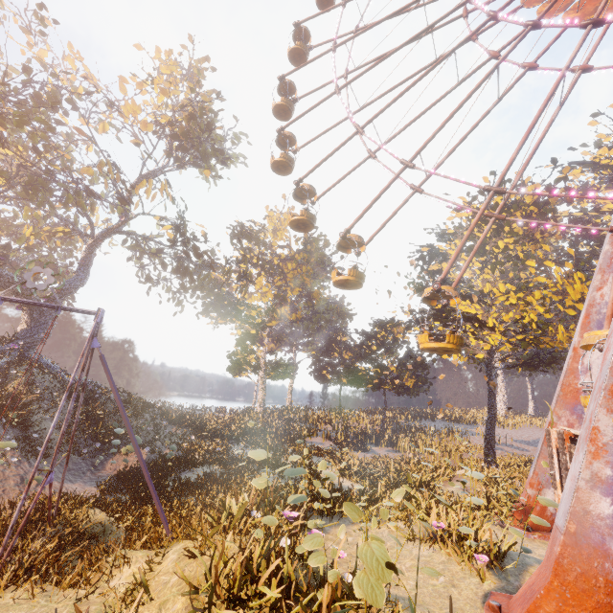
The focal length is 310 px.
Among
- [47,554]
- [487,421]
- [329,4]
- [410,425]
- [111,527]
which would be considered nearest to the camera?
[47,554]

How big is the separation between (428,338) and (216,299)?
31.1m

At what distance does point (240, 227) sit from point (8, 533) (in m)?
50.2

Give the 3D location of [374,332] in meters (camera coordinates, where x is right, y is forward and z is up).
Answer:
(7.14, 31.97, -2.75)

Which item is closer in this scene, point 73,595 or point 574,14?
point 73,595

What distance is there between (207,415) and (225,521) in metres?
34.2

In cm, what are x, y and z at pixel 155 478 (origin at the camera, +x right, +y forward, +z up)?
(-691, 1405, -788)

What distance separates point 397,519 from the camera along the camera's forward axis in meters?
11.3

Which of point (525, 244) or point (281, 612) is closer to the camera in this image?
point (281, 612)

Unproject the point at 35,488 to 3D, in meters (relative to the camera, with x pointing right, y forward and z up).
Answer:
(-10.72, 12.14, -7.23)

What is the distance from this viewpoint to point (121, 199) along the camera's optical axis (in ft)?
72.3

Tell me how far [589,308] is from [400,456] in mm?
15104

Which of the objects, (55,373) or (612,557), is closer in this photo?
(612,557)

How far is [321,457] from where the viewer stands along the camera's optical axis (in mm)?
21281

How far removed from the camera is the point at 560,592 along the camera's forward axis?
5.77 m

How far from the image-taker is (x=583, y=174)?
37844mm

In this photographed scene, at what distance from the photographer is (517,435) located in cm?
3316

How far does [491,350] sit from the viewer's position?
882 inches

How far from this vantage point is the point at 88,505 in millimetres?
9930

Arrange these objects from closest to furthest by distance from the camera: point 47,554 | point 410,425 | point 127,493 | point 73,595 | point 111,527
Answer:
1. point 73,595
2. point 47,554
3. point 111,527
4. point 127,493
5. point 410,425

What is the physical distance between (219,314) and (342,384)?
2068 cm

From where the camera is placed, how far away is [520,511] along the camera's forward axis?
40.9 feet

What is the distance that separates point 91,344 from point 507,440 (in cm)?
3570
